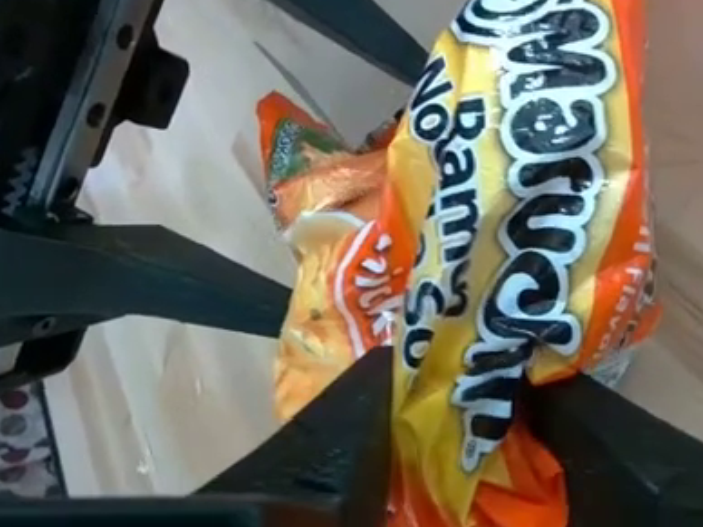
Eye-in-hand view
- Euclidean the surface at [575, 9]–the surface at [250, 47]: 19 cm
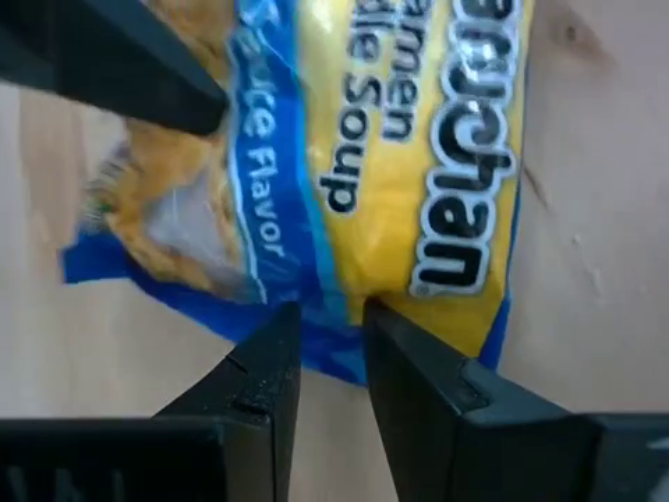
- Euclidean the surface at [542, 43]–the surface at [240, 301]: 11 cm
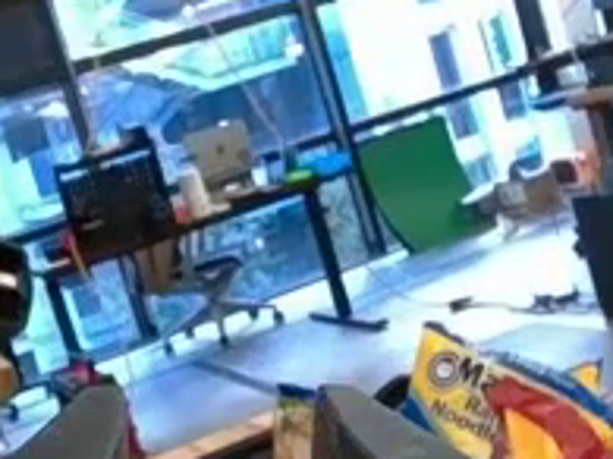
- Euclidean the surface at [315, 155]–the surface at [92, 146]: 100 cm
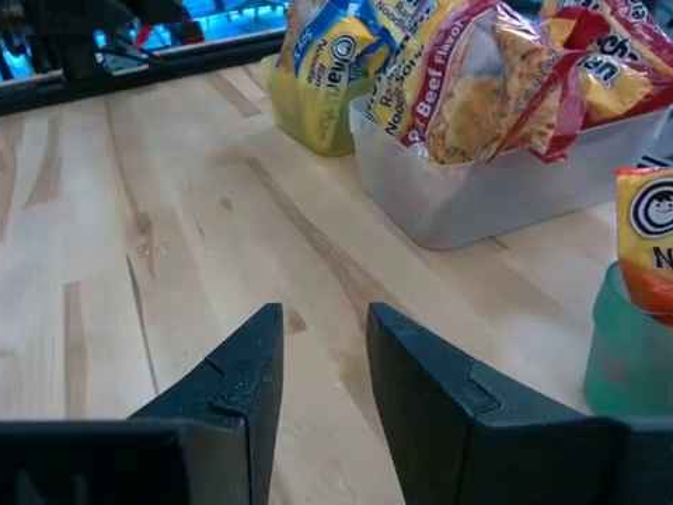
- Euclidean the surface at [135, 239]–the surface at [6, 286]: 9 cm
